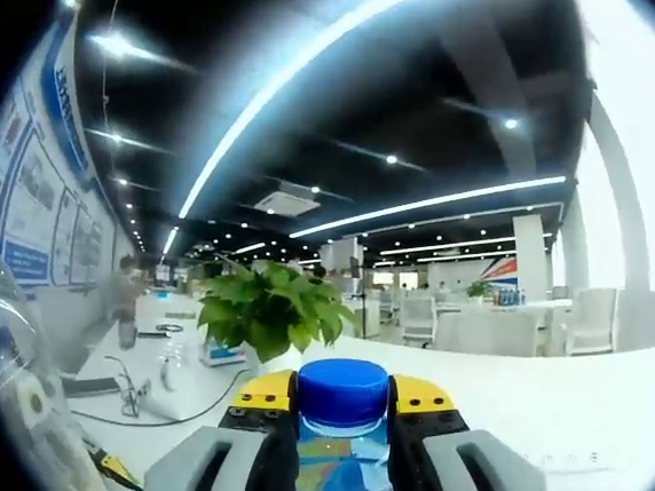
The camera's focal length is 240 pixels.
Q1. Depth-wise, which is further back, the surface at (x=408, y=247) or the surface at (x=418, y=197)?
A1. surface at (x=408, y=247)

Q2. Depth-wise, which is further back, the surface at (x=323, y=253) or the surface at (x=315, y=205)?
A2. surface at (x=323, y=253)

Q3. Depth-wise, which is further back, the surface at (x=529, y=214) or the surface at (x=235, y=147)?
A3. surface at (x=529, y=214)

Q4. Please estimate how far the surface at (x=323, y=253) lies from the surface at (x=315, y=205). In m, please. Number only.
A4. 1.20

